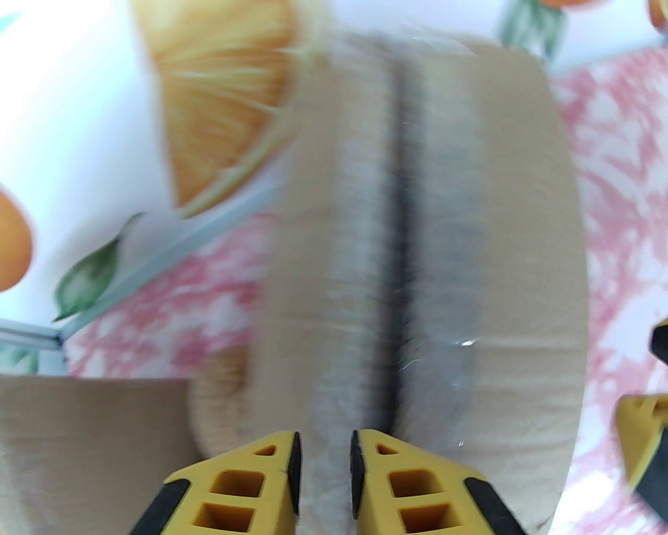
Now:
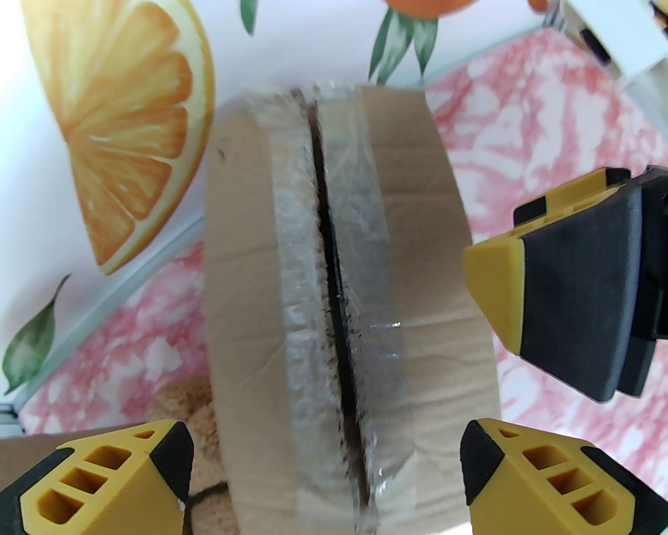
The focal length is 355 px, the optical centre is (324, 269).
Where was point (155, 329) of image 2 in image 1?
[225, 283]
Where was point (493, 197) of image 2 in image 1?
[607, 214]
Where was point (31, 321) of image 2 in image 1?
[93, 253]
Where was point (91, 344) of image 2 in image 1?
[154, 287]
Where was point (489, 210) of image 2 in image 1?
[602, 228]
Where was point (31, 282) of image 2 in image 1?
[97, 215]
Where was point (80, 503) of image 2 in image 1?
on the gripper
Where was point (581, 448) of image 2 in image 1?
on the gripper
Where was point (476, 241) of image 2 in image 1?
[582, 258]
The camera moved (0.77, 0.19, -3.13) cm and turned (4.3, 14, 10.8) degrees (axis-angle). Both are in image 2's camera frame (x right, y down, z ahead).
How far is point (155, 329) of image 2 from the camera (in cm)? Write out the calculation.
Match in image 1: (225, 283)
Lens distortion: too large to triangulate
Estimated depth ≈ 34.4 cm
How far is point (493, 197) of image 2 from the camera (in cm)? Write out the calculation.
Match in image 1: (607, 214)
Lens distortion: too large to triangulate
Estimated depth ≈ 33.1 cm
